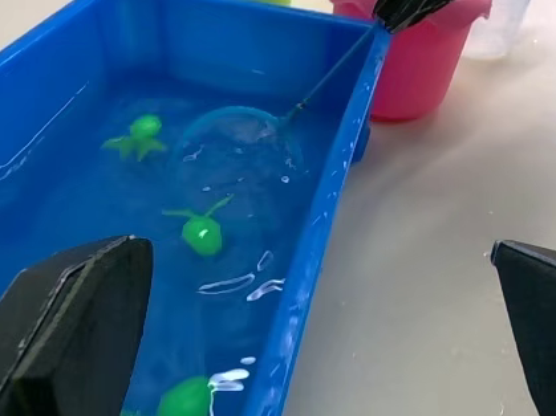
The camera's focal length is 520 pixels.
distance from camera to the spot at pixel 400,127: 15.5 in
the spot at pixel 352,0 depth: 13.7 in
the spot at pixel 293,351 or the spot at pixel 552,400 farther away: the spot at pixel 293,351
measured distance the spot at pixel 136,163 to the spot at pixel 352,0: 7.0 in
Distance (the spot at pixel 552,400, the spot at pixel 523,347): 0.5 in
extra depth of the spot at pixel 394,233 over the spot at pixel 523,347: 8.6 in
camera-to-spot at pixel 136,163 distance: 12.1 in
